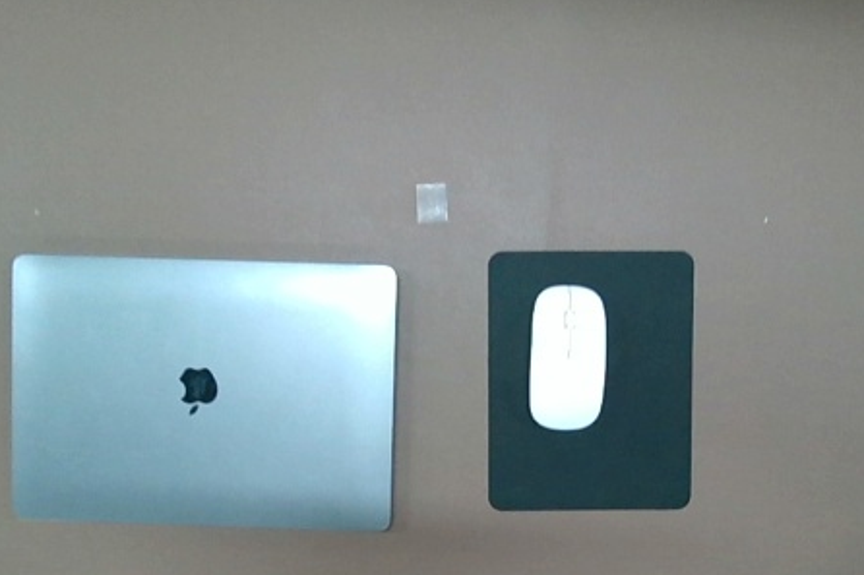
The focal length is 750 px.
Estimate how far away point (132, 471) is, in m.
0.593
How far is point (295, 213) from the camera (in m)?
0.592
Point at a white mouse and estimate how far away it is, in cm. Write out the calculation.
Position in the image: (566, 322)
Endpoints: (567, 285), (567, 430)
Size in pixels = 430 - 285 = 145 px
Real size ≈ 11.6 cm
Distance = focal length * real size / size in pixels = 750 * 11.6 / 145 = 60.0 cm
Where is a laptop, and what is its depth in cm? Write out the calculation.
Position in the image: (214, 393)
Endpoints: (13, 386), (394, 398)
Size in pixels = sqrt((394 - 13)^2 + (398 - 386)^2) = 381 px
Real size ≈ 30.2 cm
Distance = focal length * real size / size in pixels = 750 * 30.2 / 381 = 59.4 cm
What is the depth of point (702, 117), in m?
0.589
